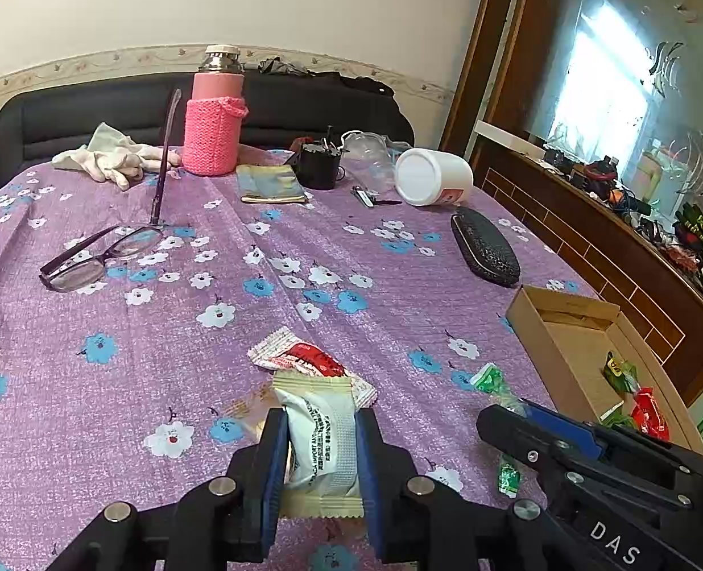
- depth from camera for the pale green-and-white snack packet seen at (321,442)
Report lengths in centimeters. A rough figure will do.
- 11 centimeters
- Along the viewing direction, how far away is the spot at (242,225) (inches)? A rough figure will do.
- 13 inches
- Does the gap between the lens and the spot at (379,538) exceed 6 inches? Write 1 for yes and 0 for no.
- 0
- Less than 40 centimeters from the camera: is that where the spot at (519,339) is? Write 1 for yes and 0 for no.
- 1
